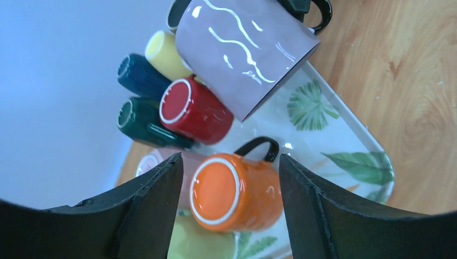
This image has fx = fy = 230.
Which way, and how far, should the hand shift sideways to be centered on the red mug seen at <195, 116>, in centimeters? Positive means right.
-5.0

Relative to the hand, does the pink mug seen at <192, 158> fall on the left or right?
left

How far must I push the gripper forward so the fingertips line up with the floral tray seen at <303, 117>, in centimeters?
12.5

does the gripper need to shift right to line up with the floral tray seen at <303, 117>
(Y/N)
Y

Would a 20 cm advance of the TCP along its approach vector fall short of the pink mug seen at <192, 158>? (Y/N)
N

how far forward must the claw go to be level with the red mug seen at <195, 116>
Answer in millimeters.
141

